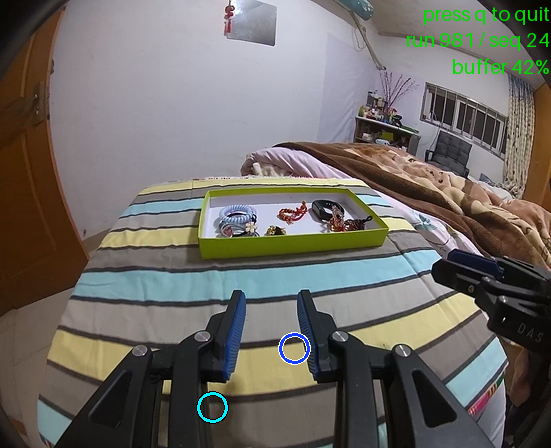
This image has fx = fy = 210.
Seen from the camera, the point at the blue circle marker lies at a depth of 17.9 cm.
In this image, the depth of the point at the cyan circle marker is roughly 12.6 cm.
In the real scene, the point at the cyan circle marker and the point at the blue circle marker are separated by 9.3 cm, point to point.
